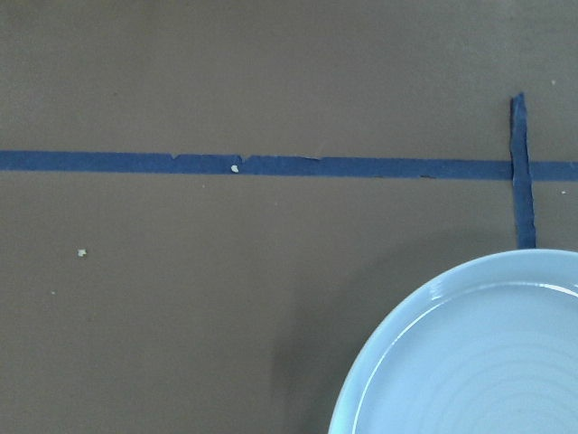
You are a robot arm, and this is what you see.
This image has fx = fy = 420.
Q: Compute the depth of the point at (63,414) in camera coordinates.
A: ~179 mm.
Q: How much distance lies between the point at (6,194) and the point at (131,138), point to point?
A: ~62 mm.
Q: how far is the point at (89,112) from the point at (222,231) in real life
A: ~86 mm.
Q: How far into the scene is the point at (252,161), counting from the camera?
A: ~200 mm.
